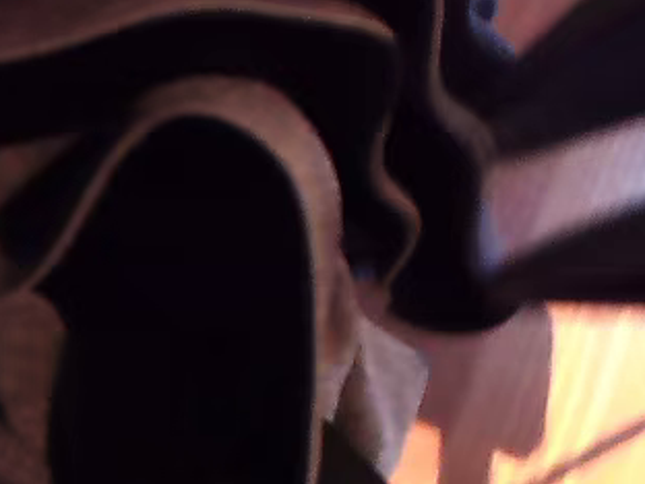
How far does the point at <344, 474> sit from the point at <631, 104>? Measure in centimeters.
10.4 centimeters.
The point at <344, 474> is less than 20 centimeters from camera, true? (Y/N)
Y.
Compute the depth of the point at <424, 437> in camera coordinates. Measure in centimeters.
20.0 centimeters.
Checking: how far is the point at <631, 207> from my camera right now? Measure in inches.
5.9 inches.
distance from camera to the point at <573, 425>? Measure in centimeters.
22.6 centimeters.
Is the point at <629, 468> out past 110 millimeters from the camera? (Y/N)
Y.
